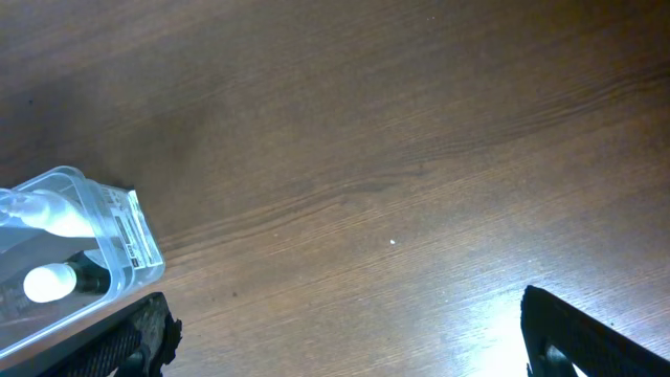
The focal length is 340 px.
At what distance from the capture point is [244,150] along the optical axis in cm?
40.4

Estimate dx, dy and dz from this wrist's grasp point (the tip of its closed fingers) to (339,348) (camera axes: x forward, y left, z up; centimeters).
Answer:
(28.0, -0.9, -14.3)

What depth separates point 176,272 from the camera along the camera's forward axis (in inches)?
15.44

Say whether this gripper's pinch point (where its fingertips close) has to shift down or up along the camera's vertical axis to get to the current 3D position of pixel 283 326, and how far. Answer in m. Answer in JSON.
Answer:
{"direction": "down", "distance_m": 0.121}

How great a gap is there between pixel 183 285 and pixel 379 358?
23.6cm

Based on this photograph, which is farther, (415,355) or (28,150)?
(28,150)

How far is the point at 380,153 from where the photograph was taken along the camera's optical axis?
15.60 inches

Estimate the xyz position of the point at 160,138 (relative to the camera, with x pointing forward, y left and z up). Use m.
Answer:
(0.411, 0.208, 0.059)

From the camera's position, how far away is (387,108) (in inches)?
15.82

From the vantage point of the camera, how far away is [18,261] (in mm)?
403

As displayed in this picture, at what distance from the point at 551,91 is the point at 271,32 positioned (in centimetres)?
34.2

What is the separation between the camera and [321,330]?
0.378 meters

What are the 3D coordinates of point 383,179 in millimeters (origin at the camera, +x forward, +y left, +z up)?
(393, -60, 9)

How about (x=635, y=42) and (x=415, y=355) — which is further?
(x=635, y=42)

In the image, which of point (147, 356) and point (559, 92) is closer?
point (147, 356)

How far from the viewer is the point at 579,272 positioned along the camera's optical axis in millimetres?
371

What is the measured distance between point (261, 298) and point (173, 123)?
23.6 cm

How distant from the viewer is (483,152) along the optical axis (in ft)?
1.281

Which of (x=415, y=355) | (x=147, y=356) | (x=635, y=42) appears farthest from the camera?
(x=635, y=42)

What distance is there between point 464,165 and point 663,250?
0.232 m

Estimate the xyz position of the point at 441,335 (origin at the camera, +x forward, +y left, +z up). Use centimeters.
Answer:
(37.1, -12.0, -16.3)

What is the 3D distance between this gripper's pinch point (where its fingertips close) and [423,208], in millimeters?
310

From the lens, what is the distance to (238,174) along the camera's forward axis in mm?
402

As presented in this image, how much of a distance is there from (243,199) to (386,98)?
0.678ft

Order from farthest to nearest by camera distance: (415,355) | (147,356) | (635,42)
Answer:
(635,42), (415,355), (147,356)

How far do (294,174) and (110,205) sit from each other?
7.56 inches

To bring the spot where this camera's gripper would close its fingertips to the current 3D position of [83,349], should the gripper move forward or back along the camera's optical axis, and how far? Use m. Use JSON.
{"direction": "back", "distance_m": 0.033}
